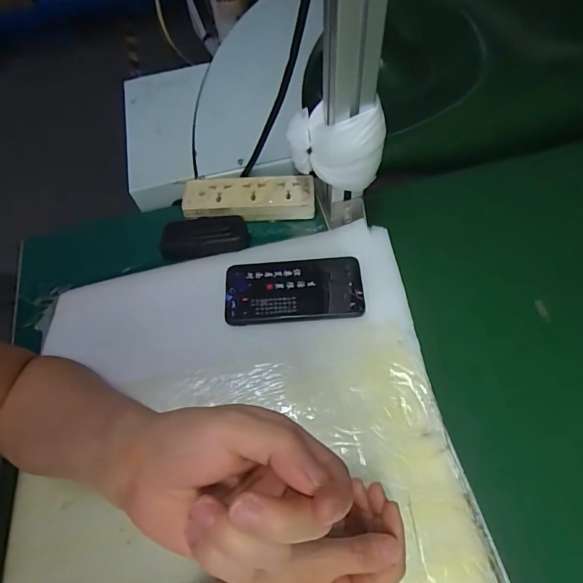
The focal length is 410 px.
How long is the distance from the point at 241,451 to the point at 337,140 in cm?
30.8

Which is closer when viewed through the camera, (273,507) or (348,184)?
(273,507)

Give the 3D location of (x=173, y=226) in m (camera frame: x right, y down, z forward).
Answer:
(-0.148, -0.081, 0.517)

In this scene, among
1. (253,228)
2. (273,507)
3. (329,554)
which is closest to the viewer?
(273,507)

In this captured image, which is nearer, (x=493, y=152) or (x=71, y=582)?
(x=71, y=582)

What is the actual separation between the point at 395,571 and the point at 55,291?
47.4 cm

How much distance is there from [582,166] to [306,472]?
2.030 ft

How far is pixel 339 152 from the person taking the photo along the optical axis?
0.409 meters

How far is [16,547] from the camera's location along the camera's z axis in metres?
0.369

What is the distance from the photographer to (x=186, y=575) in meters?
0.357

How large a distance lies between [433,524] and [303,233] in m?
0.342

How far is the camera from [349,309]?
1.483 feet

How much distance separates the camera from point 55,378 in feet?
1.112

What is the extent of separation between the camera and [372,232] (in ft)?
1.625

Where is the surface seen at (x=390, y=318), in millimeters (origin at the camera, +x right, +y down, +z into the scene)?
(109, 30, 452)

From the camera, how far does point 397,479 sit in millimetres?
377

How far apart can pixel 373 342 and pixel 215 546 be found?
28.6cm

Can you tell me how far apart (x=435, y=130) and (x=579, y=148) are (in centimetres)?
20.8

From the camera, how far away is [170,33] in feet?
7.260

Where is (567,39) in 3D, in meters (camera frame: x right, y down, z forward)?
(0.466, -0.426, 0.695)

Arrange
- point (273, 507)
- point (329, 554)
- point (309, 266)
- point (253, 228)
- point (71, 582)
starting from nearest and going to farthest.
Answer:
point (273, 507) < point (329, 554) < point (71, 582) < point (309, 266) < point (253, 228)

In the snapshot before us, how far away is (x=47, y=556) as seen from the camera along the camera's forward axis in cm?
36.9

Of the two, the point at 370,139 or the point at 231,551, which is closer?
the point at 231,551
